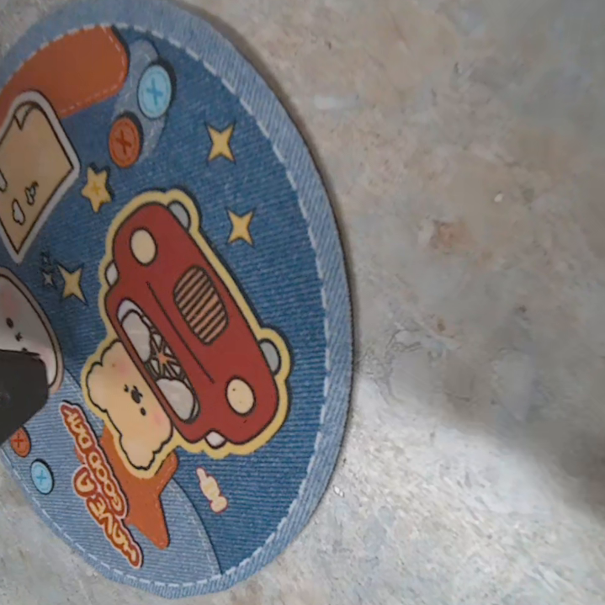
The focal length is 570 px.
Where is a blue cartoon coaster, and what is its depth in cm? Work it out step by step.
Position in the image: (151, 258)
Edge pixels: (28, 31), (274, 557)
Size in pixels = √((274 - 28)² + (557 - 31)²) = 581 px
Real size ≈ 17.9 cm
Distance = focal length × real size / size in pixels = 570 × 17.9 / 581 = 17.6 cm
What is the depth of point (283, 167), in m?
0.146
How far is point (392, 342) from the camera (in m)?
0.139
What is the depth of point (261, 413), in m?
0.165
